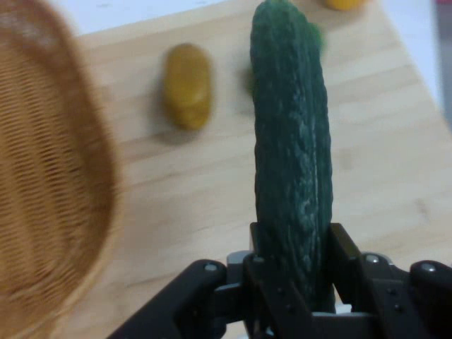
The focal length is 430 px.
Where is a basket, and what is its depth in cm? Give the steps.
Position in the image: (50, 204)
Opposite edges: (60, 17), (60, 320)
Size in pixels = 320 - 17 = 303 px
Actual size ≈ 27.9 cm
Distance = focal length · actual size / size in pixels = 430 · 27.9 / 303 = 39.6 cm
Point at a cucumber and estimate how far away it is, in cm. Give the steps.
Position in the image: (291, 147)
Opposite edges: (255, 157), (330, 154)
Size in pixels = √((330 - 255)² + (157 - 154)²) = 75 px
Actual size ≈ 2.9 cm
Distance = focal length · actual size / size in pixels = 430 · 2.9 / 75 = 16.6 cm
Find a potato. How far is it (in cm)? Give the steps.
Position in the image: (188, 86)
Opposite edges: (187, 43), (187, 131)
Size in pixels = 131 - 43 = 88 px
Actual size ≈ 8.4 cm
Distance = focal length · actual size / size in pixels = 430 · 8.4 / 88 = 41.0 cm
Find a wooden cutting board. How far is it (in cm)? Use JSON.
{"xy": [198, 191], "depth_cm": 42.6}
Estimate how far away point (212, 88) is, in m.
0.417
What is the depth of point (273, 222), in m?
0.159
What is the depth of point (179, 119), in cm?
41.6
